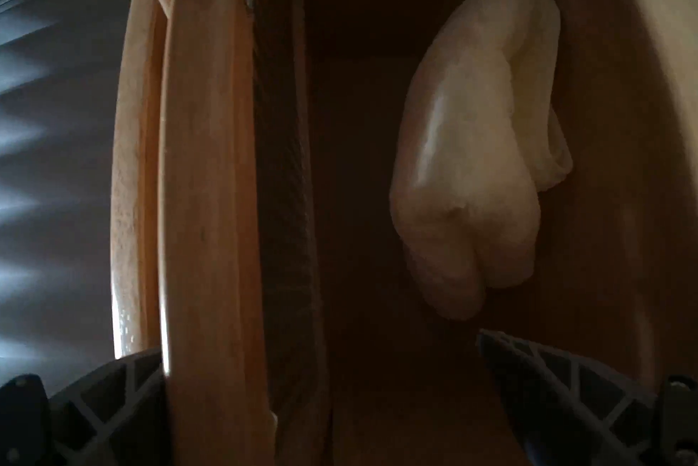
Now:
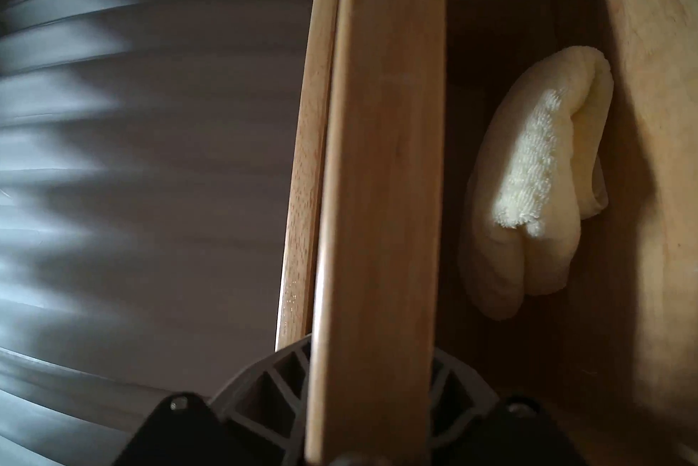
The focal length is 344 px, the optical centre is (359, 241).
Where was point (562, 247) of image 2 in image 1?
[515, 231]
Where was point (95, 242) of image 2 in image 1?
[39, 282]
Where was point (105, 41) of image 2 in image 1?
[26, 68]
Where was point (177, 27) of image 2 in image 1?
[95, 41]
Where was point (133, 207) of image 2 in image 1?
[72, 239]
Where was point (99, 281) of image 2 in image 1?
[50, 323]
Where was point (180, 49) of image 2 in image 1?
[100, 64]
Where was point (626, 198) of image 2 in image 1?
[597, 156]
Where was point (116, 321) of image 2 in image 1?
[74, 363]
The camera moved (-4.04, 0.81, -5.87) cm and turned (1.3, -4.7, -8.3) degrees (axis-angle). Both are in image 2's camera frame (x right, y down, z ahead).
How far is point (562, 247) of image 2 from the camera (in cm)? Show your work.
Match in image 1: (515, 231)
Lens distortion: too large to triangulate
Depth by eye ≈ 21.4 cm
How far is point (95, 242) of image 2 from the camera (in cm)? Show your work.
Match in image 1: (39, 282)
Lens distortion: too large to triangulate
Depth by eye ≈ 104.8 cm
